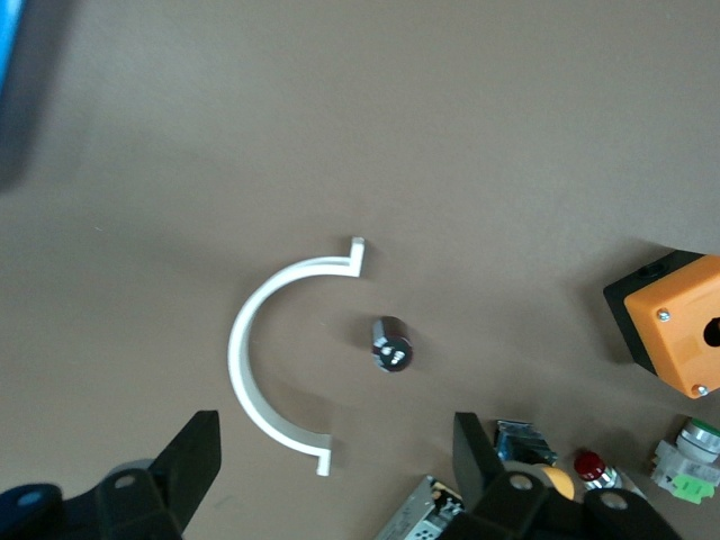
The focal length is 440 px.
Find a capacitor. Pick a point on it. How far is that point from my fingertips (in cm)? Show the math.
Where the fingertips would meet: pixel (336, 439), depth ≈ 16.4 cm
Capacitor: pixel (390, 342), depth ≈ 30.7 cm
Forward = object depth − fingertip depth = 30.7 − 16.4 = 14.3 cm
Right of the fingertips ≈ 3.0 cm
Down from the fingertips ≈ -1.5 cm
Distance = √(forward² + right² + down²) = √(14.3² + 3.0² + (-1.5)²) = 14.7 cm
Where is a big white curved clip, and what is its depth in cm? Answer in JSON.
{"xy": [288, 433], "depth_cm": 35.6}
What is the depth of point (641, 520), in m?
0.092
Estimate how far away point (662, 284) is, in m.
0.308
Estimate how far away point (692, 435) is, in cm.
35.4
